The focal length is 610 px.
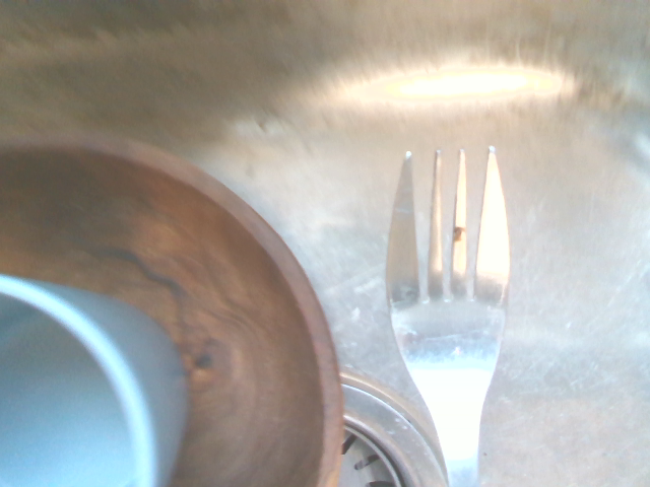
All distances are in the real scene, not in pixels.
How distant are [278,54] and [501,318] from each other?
12.8 cm

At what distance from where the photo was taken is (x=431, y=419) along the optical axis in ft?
0.760

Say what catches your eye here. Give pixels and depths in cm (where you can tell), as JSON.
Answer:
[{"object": "brown bowl", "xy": [219, 344], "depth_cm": 21.4}, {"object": "grey mug", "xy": [76, 391], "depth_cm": 21.1}, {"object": "drain ring", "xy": [391, 437]}]

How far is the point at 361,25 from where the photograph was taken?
0.222 m

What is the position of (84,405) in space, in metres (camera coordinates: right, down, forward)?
(-0.082, 0.057, 0.211)

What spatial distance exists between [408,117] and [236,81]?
66 millimetres

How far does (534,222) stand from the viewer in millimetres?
233

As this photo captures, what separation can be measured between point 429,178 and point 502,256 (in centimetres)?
4.0

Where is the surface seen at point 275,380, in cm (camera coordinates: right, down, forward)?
(-1.7, 4.8, 20.4)

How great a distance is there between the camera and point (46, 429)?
0.210 meters

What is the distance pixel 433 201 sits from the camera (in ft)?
0.764

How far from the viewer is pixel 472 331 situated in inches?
9.16

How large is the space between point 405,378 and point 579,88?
0.416 feet

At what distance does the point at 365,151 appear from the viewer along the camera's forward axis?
0.235m

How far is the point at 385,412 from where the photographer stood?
8.91 inches
